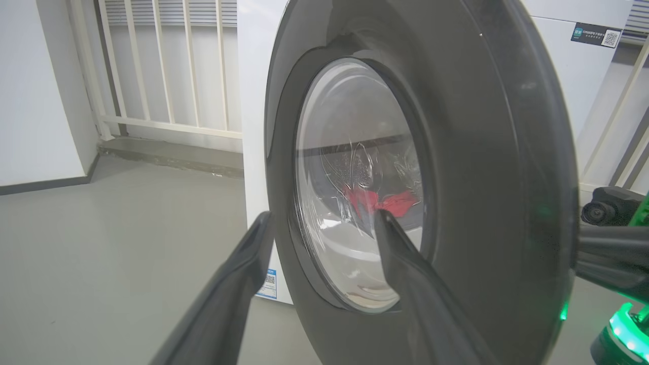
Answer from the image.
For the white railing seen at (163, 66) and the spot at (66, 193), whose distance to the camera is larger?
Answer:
the white railing seen at (163, 66)
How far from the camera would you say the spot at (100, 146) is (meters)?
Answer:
roughly 1.659 m
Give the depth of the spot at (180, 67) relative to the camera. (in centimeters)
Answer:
roughly 142.7 cm
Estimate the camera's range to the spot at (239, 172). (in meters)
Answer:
roughly 1.450 m
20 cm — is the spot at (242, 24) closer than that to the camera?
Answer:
no
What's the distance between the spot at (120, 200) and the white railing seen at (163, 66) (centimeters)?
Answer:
roughly 81.0 cm
